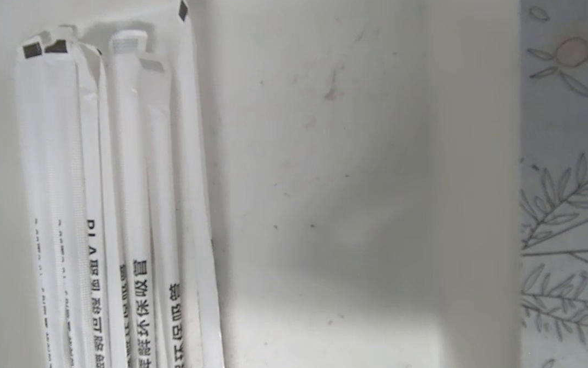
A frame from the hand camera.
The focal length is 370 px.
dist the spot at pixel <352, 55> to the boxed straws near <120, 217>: 10.3 cm.
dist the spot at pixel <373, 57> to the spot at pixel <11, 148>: 14.8 cm.
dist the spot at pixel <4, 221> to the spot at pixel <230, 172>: 9.9 cm.
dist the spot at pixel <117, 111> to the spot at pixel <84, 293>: 7.3 cm.
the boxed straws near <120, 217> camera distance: 14.0 cm.
